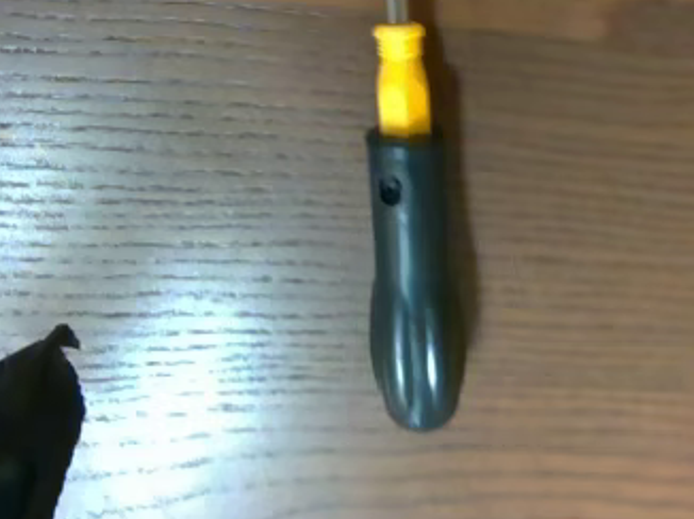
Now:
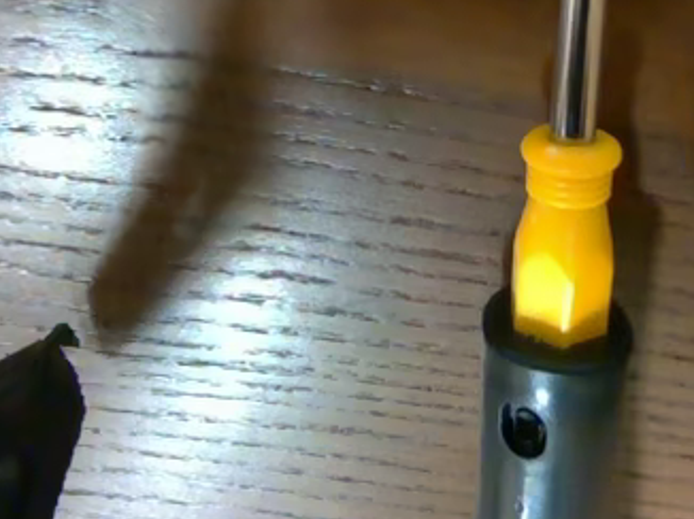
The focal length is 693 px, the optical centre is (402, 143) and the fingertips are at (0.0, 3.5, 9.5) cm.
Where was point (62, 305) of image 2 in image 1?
[113, 169]
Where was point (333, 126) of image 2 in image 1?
[275, 38]
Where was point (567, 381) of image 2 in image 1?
[407, 151]
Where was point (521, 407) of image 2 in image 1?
[388, 177]
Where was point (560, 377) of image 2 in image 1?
[405, 149]
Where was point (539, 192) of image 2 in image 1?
[383, 52]
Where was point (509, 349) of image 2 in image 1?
[378, 145]
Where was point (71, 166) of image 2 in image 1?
[123, 74]
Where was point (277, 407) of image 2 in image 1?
[252, 230]
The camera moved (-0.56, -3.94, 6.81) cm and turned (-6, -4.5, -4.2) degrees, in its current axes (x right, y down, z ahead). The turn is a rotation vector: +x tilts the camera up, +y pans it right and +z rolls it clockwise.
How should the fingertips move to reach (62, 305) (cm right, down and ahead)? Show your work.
In image 1: (113, 169)
Lens distortion: small
Corrected for the turn = (113, 169) rotated by (6, 4.5, 4.2) degrees = (176, 78)
Disparity in y = 78 − 305 = -227 px
Pixels from centre = 78 − 143 = -65 px
Depth = (focal length × move down − pixels from centre × move ahead) / disparity = (693 × (-3.94) − (-65) × 6.81) / (-227) = (-2730.42 − (-442.65)) / (-227) = -2287.77 / (-227) = 10.1 cm
Right of the camera = (x − centre x) × depth / focal length = (62 − 402) × 10.1 / 693 = -5.0 cm
Down from the camera = (y − centre y) × depth / focal length = (305 − 143) × 10.1 / 693 = 2.4 cm
From the fingertips = (right, down, depth) − fingertips = (-5.0, 2.4, 10.1) − (0.0, 3.5, 9.5) = (-5.0, -1.1, 0.6) cm
Between the fingers? maybe
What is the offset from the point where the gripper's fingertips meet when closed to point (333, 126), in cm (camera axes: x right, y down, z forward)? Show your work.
In image 1: (275, 38)
Lens distortion: small
Corrected for the turn = (275, 38) rotated by (6, 4.5, 4.2) degrees = (339, -43)
Disparity in y = -43 − 126 = -169 px
Pixels from centre = -43 − 143 = -186 px
Depth = (focal length × move down − pixels from centre × move ahead) / disparity = (693 × (-3.94) − (-186) × 6.81) / (-169) = (-2730.42 − (-1266.66)) / (-169) = -1463.76 / (-169) = 8.7 cm
Right of the camera = (x − centre x) × depth / focal length = (333 − 402) × 8.7 / 693 = -0.9 cm
Down from the camera = (y − centre y) × depth / focal length = (126 − 143) × 8.7 / 693 = -0.2 cm
From the fingertips = (right, down, depth) − fingertips = (-0.9, -0.2, 8.7) − (0.0, 3.5, 9.5) = (-0.9, -3.7, -0.8) cm
Between the fingers? no
